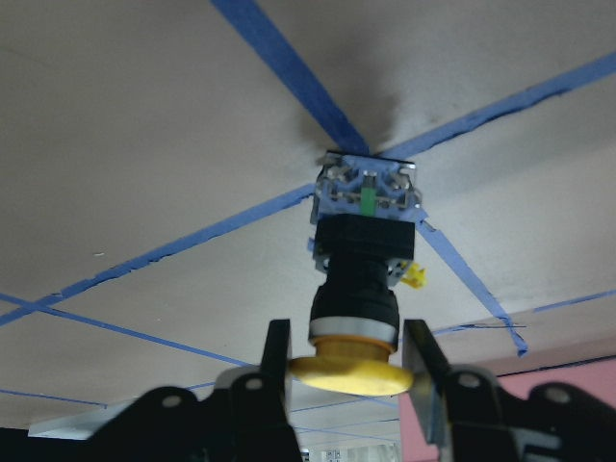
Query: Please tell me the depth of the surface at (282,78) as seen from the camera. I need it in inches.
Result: About 6 in
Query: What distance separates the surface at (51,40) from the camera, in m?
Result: About 0.13 m
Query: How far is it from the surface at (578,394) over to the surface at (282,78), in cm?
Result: About 12 cm
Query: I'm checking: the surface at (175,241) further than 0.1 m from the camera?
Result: Yes
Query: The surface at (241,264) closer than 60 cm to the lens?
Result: Yes
